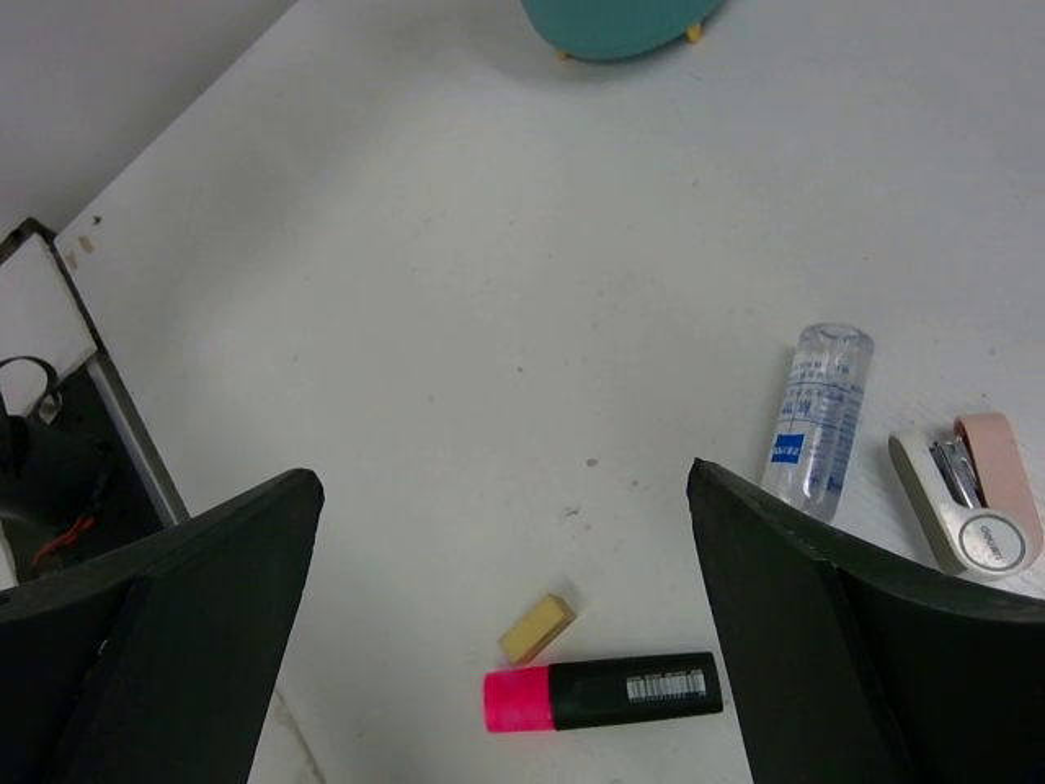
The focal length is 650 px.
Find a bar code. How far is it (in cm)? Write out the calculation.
Location: (673, 685)
Edges: (627, 690), (705, 682)
Span in pixels = √((705 - 627)² + (690 - 682)²) = 78 px
Real span ≈ 3.3 cm
Distance from the camera = focal length × real span / span in pixels = 650 × 3.3 / 78 = 27.5 cm
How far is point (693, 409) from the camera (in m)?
0.32
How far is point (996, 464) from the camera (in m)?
0.25
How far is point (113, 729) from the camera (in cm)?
7.6
